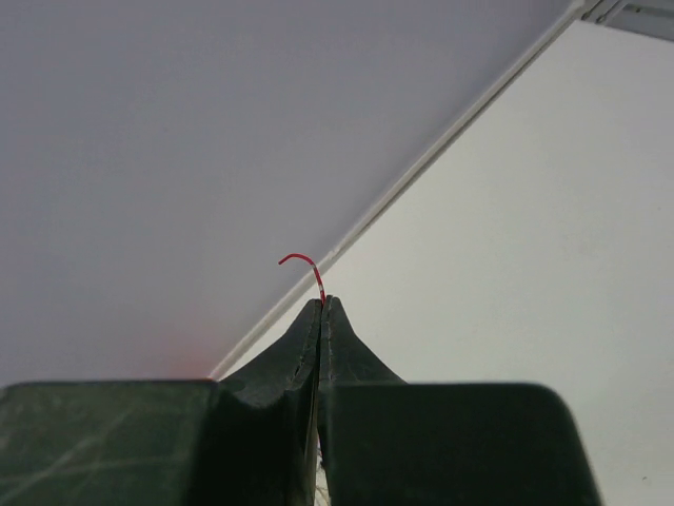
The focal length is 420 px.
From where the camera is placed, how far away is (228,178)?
2.042 ft

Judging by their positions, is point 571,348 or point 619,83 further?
point 619,83

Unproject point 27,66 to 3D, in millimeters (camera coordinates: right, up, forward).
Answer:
(-364, 221, 482)

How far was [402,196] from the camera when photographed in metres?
0.640

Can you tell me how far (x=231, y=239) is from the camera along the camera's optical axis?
688 mm

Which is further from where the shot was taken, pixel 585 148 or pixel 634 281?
pixel 585 148

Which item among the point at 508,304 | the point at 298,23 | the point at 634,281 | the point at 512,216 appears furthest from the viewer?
the point at 298,23

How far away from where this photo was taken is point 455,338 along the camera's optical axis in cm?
44.7

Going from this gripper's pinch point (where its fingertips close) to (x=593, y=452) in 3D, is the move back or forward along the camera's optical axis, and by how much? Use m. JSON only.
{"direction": "forward", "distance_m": 0.158}

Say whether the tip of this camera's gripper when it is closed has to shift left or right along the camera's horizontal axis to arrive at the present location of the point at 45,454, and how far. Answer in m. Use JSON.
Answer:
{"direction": "left", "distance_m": 0.017}

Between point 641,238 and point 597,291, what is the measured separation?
0.057 m

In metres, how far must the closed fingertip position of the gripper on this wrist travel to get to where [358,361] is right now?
0.060

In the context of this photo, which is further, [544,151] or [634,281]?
[544,151]

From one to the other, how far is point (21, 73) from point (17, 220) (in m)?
0.217

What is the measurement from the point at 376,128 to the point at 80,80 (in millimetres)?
391

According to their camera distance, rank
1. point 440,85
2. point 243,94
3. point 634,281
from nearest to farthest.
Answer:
1. point 634,281
2. point 243,94
3. point 440,85

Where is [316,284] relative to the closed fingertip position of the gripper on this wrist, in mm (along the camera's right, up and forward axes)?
(-34, -29, 567)

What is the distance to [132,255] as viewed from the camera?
66.9 centimetres

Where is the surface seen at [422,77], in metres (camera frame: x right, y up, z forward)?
(0.119, 0.253, 0.589)

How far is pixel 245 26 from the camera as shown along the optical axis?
50.8 cm

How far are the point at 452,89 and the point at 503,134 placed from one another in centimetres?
12.2

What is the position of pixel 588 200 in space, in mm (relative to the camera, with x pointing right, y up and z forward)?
(244, 54, 405)

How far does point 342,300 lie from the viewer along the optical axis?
2.073ft

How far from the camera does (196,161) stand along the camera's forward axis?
0.597 metres

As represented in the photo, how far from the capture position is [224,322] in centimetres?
79.8

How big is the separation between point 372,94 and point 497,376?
0.409 metres

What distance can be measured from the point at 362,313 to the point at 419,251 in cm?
11.7
